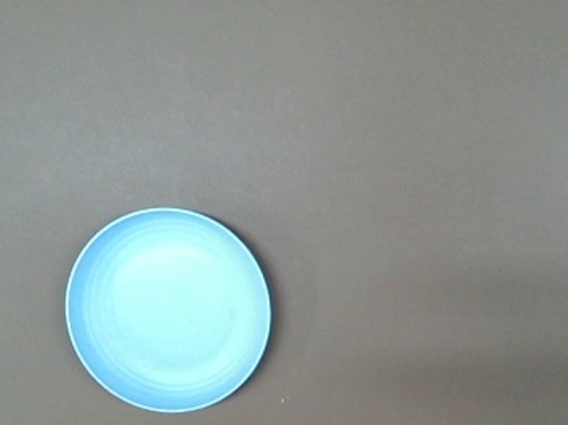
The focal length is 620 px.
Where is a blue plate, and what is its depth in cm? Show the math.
Location: (169, 311)
Opposite edges: (66, 311), (271, 311)
Span in the image = 271 - 66 = 205 px
Actual span ≈ 19.9 cm
Distance = focal length · actual span / span in the image = 620 · 19.9 / 205 = 60.2 cm
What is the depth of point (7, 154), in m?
0.601
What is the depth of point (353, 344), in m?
0.620
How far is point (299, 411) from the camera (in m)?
0.632
